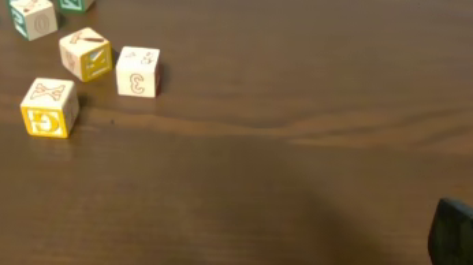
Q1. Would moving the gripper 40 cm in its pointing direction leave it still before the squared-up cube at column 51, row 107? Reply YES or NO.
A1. NO

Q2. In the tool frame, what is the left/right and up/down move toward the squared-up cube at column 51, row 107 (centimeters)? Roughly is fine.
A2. left 11, down 7

